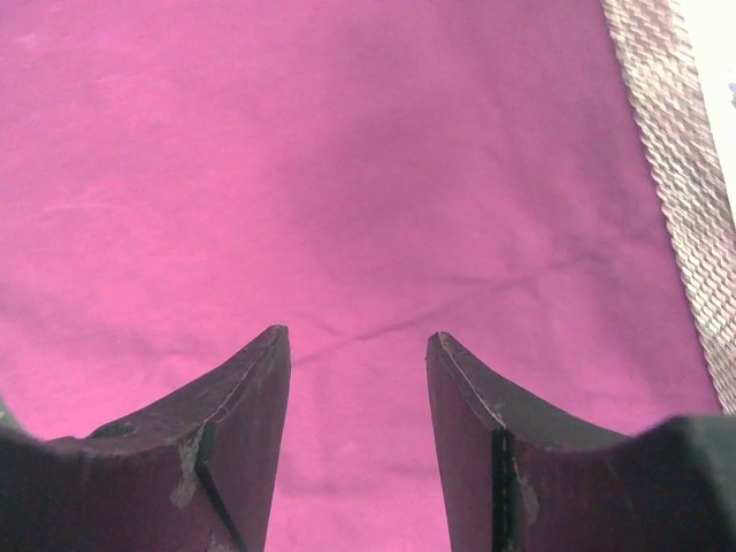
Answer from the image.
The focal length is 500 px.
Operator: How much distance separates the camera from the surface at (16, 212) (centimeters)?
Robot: 24.7 cm
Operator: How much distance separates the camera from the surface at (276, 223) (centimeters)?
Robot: 25.4 cm
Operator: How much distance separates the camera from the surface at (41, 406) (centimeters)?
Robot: 27.4 cm
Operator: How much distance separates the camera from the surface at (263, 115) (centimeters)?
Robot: 24.1 cm
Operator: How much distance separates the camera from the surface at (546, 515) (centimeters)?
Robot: 5.6 cm
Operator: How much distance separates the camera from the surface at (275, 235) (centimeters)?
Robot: 25.6 cm
